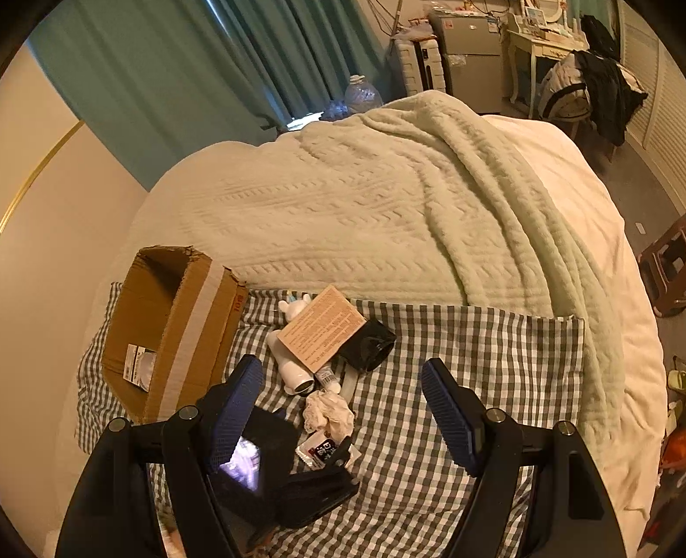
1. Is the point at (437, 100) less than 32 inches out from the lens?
Yes
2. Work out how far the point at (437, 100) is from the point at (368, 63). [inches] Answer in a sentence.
The 3D distance between the point at (437, 100) and the point at (368, 63) comes to 67.0 inches.
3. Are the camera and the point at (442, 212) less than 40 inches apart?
Yes
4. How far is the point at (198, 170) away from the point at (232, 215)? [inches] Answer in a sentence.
The straight-line distance between the point at (198, 170) and the point at (232, 215) is 12.1 inches.
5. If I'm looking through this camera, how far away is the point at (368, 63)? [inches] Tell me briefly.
The depth of the point at (368, 63) is 63.2 inches.
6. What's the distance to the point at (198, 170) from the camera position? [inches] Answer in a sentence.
In camera coordinates, the point at (198, 170) has a depth of 28.4 inches.
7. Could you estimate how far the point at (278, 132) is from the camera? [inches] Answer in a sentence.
From where the picture was taken, the point at (278, 132) is about 75.8 inches away.
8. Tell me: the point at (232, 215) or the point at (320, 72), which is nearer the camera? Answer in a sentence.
In the comparison between the point at (232, 215) and the point at (320, 72), the closer to the camera is the point at (232, 215).
